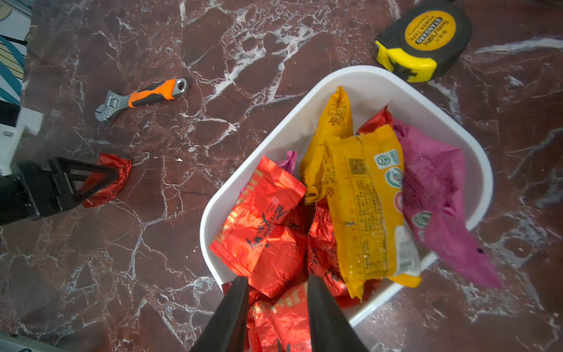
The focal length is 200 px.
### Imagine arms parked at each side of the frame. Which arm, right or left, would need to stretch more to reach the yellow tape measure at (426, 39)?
left

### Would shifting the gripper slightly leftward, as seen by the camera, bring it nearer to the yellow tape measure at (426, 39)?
no

